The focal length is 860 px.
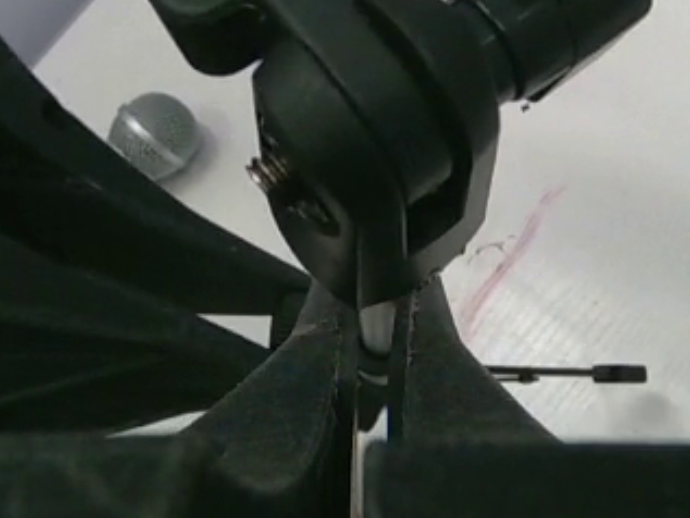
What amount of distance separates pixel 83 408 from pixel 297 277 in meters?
0.059

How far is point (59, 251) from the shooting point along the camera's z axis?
0.704ft

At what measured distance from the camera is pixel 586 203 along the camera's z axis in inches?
16.53

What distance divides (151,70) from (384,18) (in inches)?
20.63

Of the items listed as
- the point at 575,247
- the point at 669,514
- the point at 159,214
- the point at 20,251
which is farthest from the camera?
the point at 575,247

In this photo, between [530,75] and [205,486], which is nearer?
[205,486]

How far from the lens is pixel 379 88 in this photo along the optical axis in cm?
8.5

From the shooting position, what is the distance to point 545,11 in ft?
0.310

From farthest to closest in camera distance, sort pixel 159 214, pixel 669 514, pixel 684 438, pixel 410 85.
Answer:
pixel 684 438, pixel 159 214, pixel 410 85, pixel 669 514

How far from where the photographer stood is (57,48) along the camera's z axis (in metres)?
0.631

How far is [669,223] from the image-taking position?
399 millimetres

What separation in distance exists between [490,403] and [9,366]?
0.133m

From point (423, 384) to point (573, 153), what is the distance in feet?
1.182

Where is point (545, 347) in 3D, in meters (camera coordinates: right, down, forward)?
(0.096, 0.042, 0.405)

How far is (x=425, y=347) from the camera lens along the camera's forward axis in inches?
4.21

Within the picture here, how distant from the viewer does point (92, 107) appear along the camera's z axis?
1.946 ft

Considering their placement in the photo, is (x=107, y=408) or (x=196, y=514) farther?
(x=107, y=408)

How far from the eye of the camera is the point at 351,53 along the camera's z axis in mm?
85

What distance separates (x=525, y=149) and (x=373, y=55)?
372 millimetres

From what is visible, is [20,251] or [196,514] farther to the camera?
[20,251]

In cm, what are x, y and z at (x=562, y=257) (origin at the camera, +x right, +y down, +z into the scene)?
(10.8, -0.1, 41.6)

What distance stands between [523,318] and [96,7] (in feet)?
1.331

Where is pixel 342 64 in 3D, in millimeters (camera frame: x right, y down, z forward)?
(0, -20, 85)
